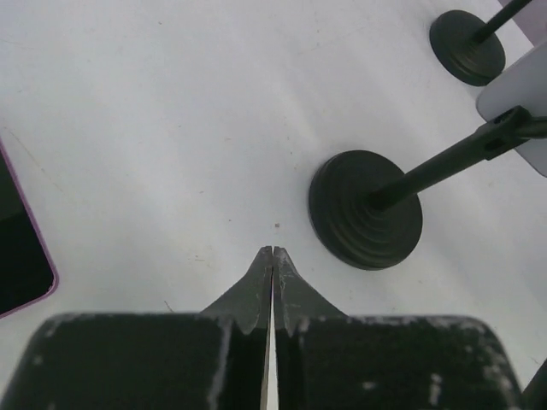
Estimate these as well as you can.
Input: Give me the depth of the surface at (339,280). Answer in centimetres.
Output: 28.6 cm
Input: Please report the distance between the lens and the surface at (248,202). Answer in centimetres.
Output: 28.3 cm
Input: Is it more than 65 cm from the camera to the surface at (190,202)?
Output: no
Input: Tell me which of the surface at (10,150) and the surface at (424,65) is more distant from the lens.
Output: the surface at (424,65)
